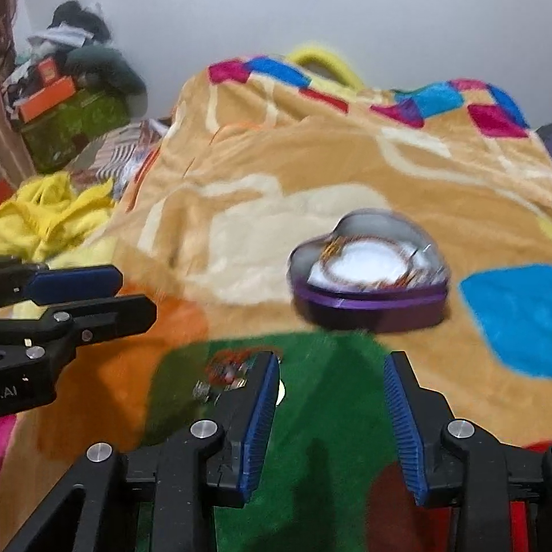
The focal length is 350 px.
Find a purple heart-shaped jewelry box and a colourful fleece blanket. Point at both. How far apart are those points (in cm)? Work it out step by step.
Purple heart-shaped jewelry box: at (396, 308), depth ≈ 19.9 cm
Colourful fleece blanket: at (543, 352), depth ≈ 18.3 cm
Gap across the image ≈ 9.7 cm
Depth gap = 19.9 - 18.3 = 1.6 cm
Total distance = sqrt(gap across the image^2 + depth gap^2) = sqrt(9.7^2 + 1.6^2) = 9.8 cm
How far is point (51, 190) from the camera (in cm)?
56.6
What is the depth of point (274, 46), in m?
1.263
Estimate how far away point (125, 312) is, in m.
0.136
